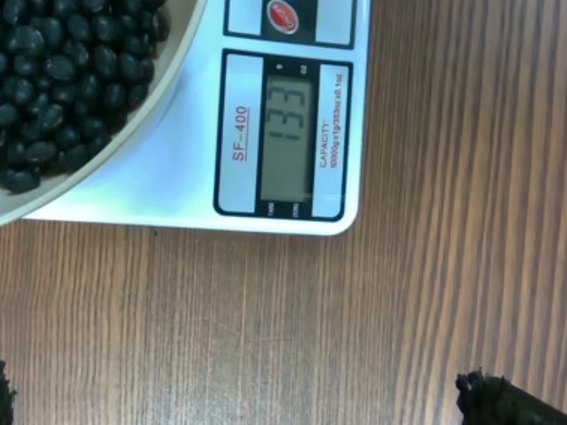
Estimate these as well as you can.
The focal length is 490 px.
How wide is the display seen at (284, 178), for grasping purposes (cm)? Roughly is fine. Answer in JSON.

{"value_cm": 2}

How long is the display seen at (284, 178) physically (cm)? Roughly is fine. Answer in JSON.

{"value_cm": 5}

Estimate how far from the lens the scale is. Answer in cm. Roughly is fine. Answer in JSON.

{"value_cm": 20}

